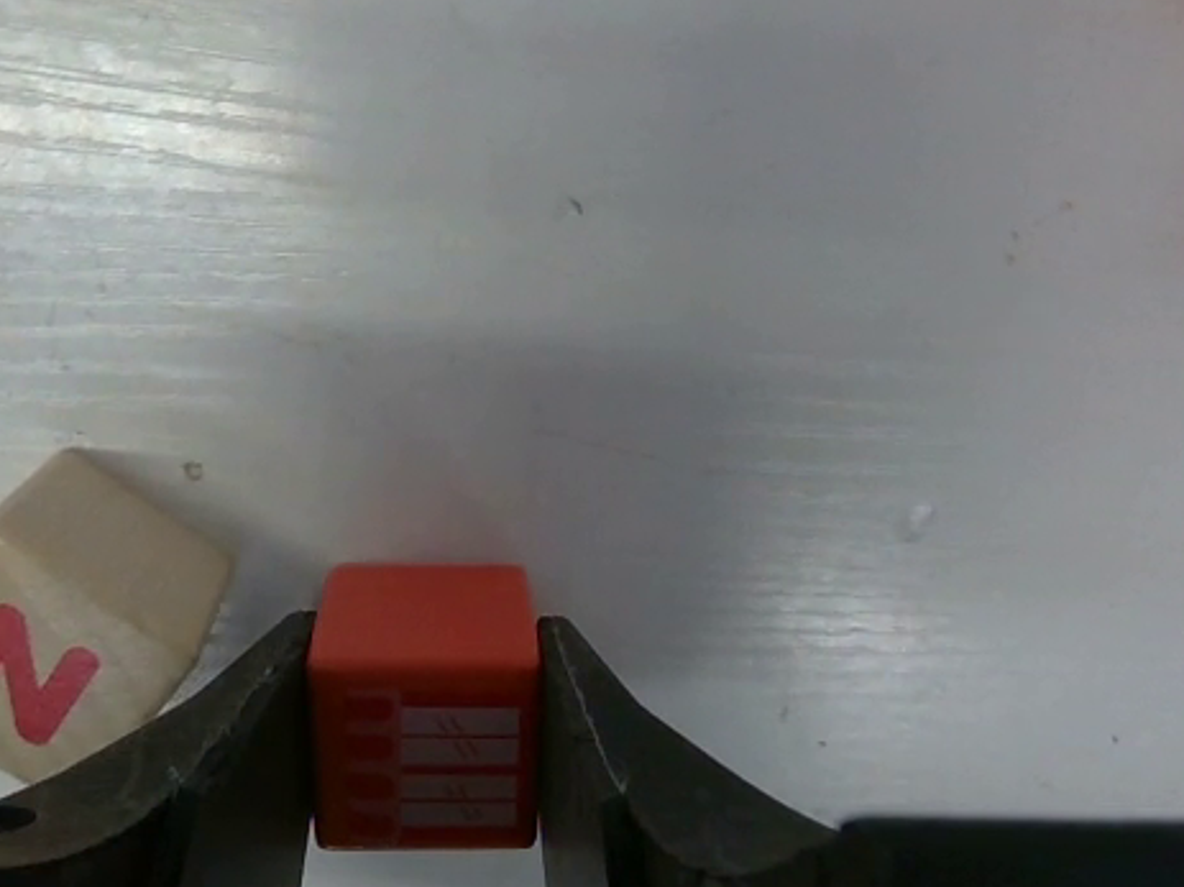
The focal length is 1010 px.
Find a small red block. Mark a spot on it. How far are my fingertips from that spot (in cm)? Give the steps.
Where the fingertips would meet: at (428, 643), depth ≈ 14.9 cm
Small red block: at (425, 660), depth ≈ 12.5 cm
Ahead = object depth − fingertip depth = 12.5 − 14.9 = -2.4 cm
Right of the fingertips ≈ 0.1 cm
Down from the fingertips ≈ -0.1 cm
Straight-line distance = √(ahead² + right² + down²) = √((-2.4)² + 0.1² + (-0.1)²) = 2.4 cm
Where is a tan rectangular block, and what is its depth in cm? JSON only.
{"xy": [67, 622], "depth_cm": 12.0}
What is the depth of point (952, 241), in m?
0.139
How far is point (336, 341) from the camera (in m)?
0.139
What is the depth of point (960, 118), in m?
0.134
